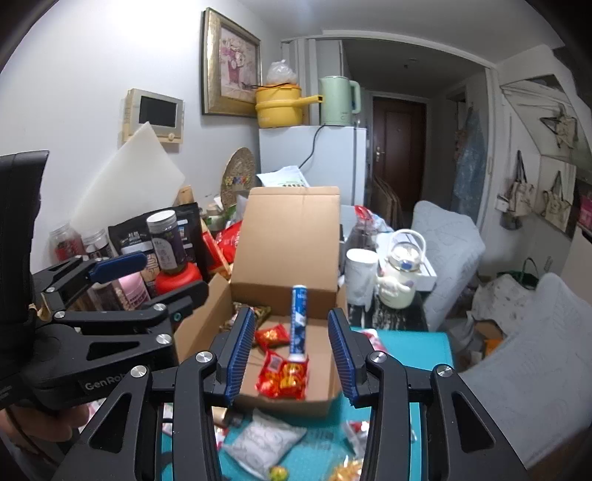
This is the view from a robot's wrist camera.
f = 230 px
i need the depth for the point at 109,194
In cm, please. 40 cm
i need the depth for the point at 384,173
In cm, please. 339 cm
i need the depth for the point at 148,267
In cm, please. 44 cm
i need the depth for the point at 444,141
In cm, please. 231 cm
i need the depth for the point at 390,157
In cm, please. 322 cm
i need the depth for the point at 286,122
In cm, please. 91 cm
